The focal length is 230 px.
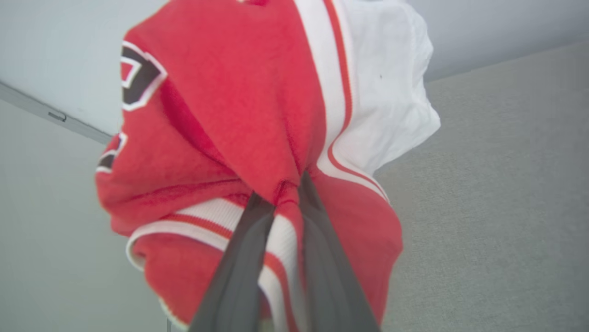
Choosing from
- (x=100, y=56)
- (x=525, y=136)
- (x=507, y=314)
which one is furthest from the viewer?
(x=100, y=56)

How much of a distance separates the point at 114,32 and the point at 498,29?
2.571 ft

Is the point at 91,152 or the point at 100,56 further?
the point at 91,152

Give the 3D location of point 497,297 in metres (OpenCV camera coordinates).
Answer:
(0.250, 0.170, 0.259)

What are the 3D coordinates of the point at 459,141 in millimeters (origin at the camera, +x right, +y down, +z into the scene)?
(259, -25, 344)

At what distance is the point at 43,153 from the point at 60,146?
0.040 metres

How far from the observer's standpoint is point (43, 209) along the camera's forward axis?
0.404 metres

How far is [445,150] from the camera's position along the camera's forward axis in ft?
1.125

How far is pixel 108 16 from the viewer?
34.4 cm

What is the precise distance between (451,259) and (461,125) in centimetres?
20.9

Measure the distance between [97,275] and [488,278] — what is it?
70.5 centimetres

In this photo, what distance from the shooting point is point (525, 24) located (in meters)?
0.482

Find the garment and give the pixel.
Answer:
(239,106)

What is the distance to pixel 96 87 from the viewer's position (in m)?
0.462

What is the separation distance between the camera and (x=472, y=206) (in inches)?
11.90

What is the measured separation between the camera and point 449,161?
0.334 metres

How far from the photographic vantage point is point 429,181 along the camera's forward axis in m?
0.329

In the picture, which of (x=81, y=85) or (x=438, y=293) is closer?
(x=438, y=293)
